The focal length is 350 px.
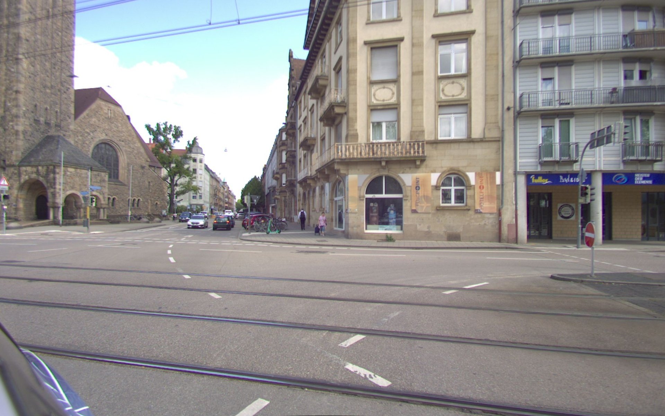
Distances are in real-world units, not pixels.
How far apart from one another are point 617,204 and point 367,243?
15.9 metres

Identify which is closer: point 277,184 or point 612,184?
point 612,184

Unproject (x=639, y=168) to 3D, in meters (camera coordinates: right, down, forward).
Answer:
(16.29, -1.95, 18.05)

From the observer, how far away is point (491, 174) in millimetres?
19101

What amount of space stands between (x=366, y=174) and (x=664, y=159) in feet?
50.3

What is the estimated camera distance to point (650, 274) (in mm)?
9696

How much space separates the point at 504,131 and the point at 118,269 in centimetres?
1909

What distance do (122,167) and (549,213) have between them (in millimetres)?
59465

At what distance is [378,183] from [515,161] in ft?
25.0

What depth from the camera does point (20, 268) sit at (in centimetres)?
1050

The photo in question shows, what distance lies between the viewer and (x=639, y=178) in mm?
18220

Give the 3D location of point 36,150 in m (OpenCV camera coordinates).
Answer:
(-34.78, -6.57, 41.40)

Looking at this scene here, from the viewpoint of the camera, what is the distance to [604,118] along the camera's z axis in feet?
60.2

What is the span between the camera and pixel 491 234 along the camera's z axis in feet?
62.5

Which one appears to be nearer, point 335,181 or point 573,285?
point 573,285

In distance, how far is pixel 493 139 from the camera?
1905 centimetres

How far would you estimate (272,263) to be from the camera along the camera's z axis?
12.3 metres

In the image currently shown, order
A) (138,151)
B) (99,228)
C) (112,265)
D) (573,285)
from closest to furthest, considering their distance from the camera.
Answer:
(573,285)
(112,265)
(99,228)
(138,151)

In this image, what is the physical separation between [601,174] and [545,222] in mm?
7442

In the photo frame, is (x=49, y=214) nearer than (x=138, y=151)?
Yes

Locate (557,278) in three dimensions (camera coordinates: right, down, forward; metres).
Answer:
(5.89, 1.79, 8.86)

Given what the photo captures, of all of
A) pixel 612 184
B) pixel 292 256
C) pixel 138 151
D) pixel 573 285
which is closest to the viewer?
pixel 573 285

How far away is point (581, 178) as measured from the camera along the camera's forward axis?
17245mm
